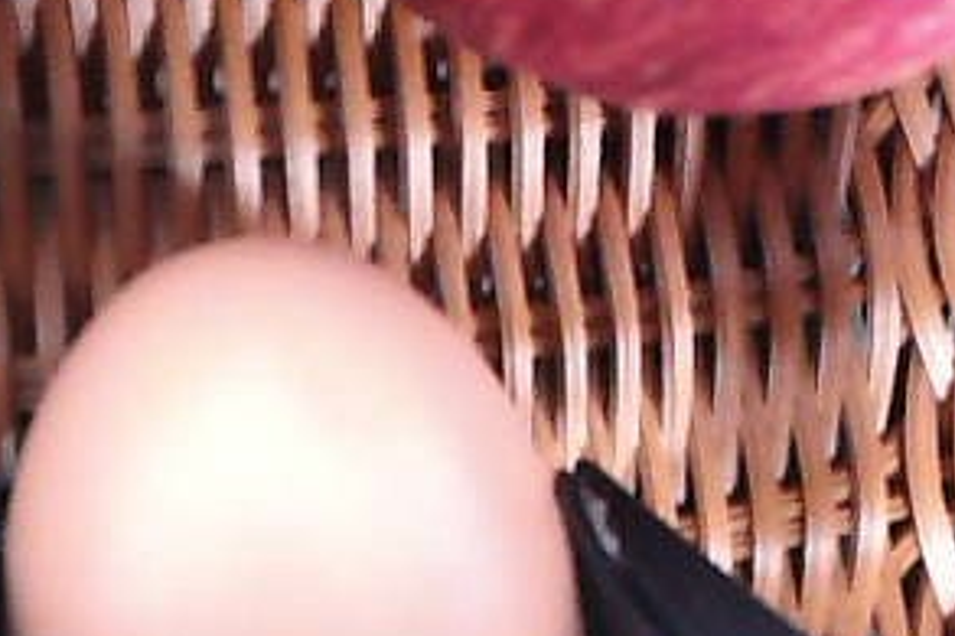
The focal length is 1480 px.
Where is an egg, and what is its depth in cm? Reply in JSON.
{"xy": [291, 601], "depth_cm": 9.2}
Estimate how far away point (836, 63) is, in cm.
8.6
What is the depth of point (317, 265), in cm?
10.8
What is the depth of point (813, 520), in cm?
14.1
